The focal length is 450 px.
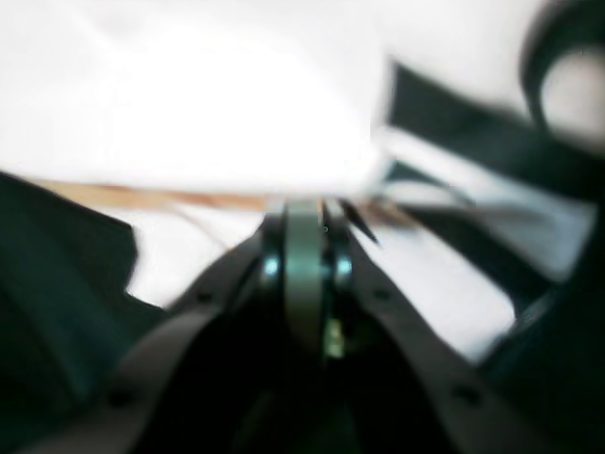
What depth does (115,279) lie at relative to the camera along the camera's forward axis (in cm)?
20.0

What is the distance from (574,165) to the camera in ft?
0.386

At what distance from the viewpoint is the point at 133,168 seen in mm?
174

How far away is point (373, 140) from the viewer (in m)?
0.135

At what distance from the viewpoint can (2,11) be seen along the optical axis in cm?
17.2

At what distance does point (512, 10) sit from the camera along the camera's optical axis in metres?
0.111

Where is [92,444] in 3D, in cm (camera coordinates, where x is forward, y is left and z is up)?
(5.6, 2.7, -2.8)

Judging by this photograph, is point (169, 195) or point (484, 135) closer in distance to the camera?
point (484, 135)

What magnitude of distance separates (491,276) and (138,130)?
132 millimetres

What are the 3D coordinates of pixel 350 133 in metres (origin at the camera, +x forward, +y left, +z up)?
(0.137, -0.015, 0.028)

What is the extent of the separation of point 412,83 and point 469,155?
0.025m

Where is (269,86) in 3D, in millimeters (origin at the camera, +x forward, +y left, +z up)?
(142, 10, 44)

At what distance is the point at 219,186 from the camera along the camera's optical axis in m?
0.162

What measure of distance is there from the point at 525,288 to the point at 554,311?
0.012 m

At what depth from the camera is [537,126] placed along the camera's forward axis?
0.117 meters

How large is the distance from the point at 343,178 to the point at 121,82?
88 millimetres

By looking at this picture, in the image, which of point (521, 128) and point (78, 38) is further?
point (78, 38)

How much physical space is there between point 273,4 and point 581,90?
0.280ft

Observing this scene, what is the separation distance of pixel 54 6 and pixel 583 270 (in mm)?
194

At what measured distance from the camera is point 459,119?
0.124 meters
